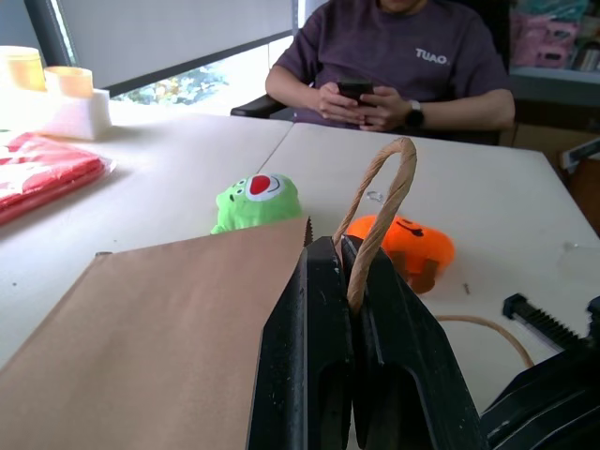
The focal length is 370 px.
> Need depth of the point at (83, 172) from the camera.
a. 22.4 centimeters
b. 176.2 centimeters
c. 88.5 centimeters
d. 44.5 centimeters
d
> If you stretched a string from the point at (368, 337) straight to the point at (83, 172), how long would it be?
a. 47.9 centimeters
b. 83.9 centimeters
a
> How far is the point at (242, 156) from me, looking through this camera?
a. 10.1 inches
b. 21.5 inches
b
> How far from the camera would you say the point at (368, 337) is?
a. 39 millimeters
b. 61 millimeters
b
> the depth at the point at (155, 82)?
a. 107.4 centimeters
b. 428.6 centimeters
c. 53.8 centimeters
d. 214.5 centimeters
a
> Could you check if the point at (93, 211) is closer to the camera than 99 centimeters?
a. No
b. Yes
b
